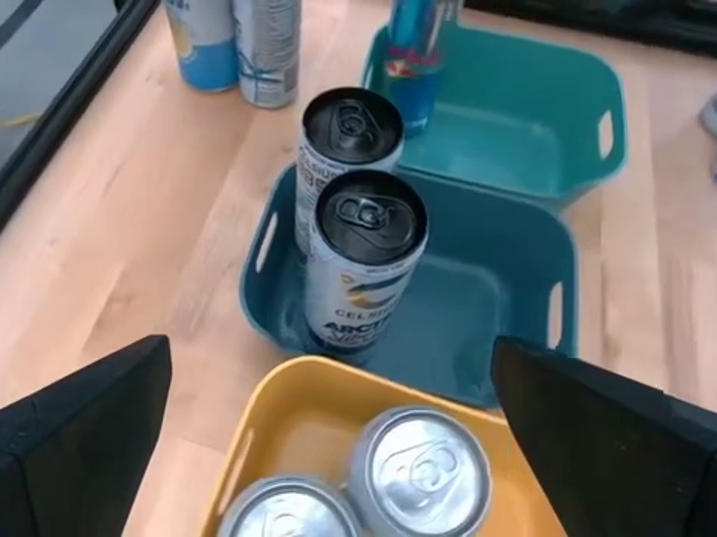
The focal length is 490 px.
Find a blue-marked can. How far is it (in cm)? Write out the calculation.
Location: (268, 46)
Edges: (238, 54), (298, 54)
Size in the image = 298 − 238 = 60 px
Real size ≈ 5.2 cm
Distance = focal length × real size / size in the image = 490 × 5.2 / 60 = 42.5 cm
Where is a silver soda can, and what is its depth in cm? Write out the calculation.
Location: (420, 475)
Edges: (350, 471), (489, 471)
Size in the image = 489 − 350 = 139 px
Real size ≈ 6.1 cm
Distance = focal length × real size / size in the image = 490 × 6.1 / 139 = 21.5 cm
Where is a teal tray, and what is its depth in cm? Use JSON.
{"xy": [529, 103], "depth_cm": 45.0}
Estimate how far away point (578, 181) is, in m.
0.403
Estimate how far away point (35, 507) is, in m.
0.061
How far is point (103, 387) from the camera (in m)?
0.078
